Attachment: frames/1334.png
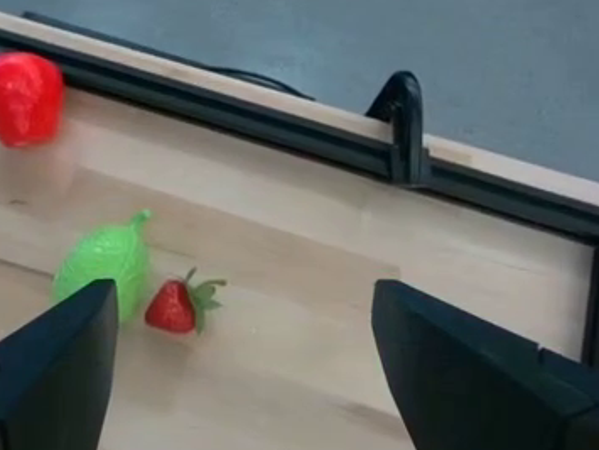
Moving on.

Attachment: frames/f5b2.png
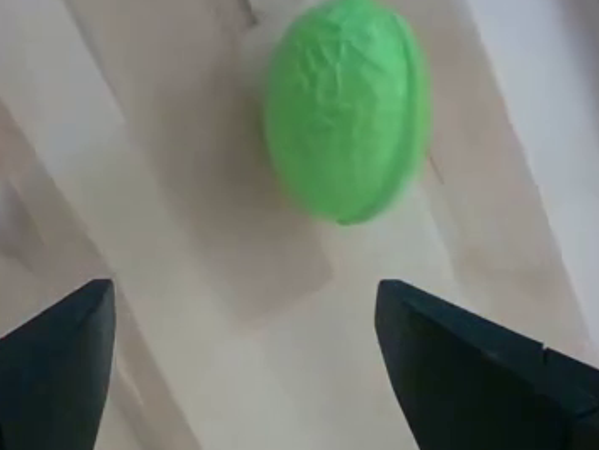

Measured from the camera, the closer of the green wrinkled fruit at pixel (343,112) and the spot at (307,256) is the green wrinkled fruit at pixel (343,112).
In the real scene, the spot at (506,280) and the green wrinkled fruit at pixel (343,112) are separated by 0.116 metres, point to point.
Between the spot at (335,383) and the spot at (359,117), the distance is 0.111 metres.
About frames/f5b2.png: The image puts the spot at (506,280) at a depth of 0.236 metres.
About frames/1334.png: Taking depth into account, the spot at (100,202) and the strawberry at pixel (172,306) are 0.094 metres apart.
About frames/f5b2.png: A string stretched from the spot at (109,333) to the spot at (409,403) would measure 0.054 metres.
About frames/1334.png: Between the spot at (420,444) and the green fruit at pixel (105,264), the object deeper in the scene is the green fruit at pixel (105,264).
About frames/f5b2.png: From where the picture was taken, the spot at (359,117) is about 0.161 metres away.
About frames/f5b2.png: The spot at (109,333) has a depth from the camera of 0.094 metres.
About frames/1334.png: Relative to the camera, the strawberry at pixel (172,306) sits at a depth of 0.313 metres.
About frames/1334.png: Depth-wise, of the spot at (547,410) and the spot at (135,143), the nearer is the spot at (547,410).
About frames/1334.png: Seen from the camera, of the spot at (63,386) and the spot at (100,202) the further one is the spot at (100,202).
